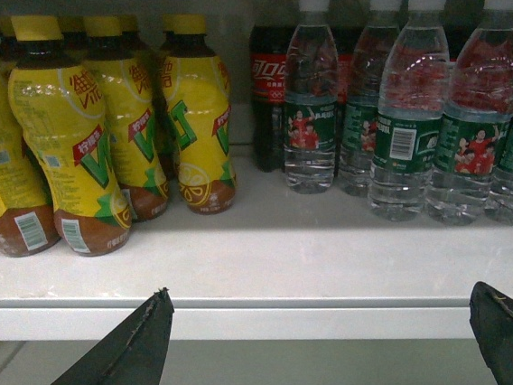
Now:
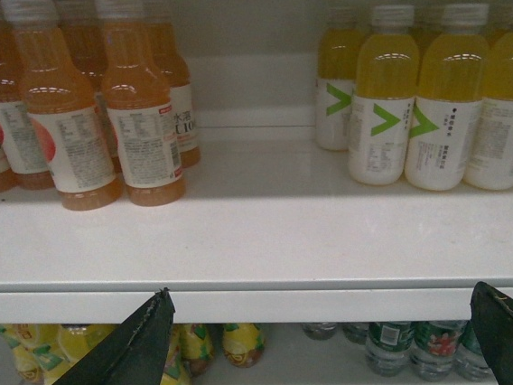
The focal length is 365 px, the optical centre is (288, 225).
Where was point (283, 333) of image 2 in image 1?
[262, 187]
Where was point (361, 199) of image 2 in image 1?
out of view
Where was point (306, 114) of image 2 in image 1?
out of view
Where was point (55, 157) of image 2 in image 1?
out of view
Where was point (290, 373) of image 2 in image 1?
[268, 219]
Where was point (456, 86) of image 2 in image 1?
out of view
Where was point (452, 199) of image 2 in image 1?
out of view
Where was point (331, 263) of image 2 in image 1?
out of view
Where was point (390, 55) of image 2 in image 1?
out of view
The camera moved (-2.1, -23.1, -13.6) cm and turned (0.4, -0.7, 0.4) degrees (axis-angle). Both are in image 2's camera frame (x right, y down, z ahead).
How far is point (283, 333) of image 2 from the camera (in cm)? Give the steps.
Match in image 1: (262, 187)
Lens distortion: small
With the camera's turn undone = (262, 187) rotated by (-0.4, 0.7, -0.4) degrees = (266, 190)
Shift in y = 190 − 333 = -143 px
Pixels from centre = 190 − 225 = -35 px
Depth = (focal length × move down − pixels from centre × move ahead) / shift = (365 × (-23.1) − (-35) × (-13.6)) / (-143) = (-8431.5 − 476) / (-143) = -8907.5 / (-143) = 62.3 cm
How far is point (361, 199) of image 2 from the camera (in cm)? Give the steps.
Match in image 1: out of view, so can't triangulate
Depth ≈ 41.0 cm
